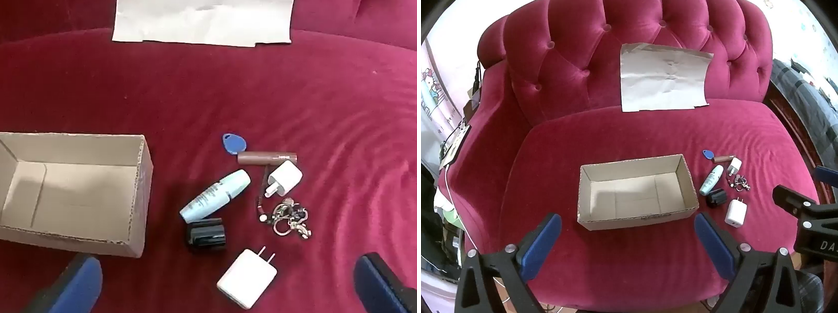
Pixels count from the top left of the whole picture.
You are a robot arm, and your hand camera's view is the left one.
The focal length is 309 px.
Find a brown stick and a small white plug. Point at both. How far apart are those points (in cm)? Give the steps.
Brown stick: pixel (267, 158), depth ≈ 37.6 cm
Small white plug: pixel (284, 181), depth ≈ 35.1 cm
Difference in the image plane ≈ 3.2 cm
Depth difference = 37.6 − 35.1 = 2.5 cm
Straight-line distance = √(difference in the image plane² + depth difference²) = √(3.2² + 2.5²) = 4.1 cm
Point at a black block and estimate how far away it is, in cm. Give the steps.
Position in the image: (207, 236)
Edge pixels: (185, 233), (225, 233)
Apparent size = 225 − 185 = 40 px
Actual size ≈ 4.2 cm
Depth = focal length × actual size / apparent size = 309 × 4.2 / 40 = 32.4 cm
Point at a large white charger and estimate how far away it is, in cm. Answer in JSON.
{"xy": [248, 278], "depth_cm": 29.8}
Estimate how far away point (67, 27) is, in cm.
51.1
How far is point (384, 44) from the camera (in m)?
0.539
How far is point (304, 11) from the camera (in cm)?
50.0
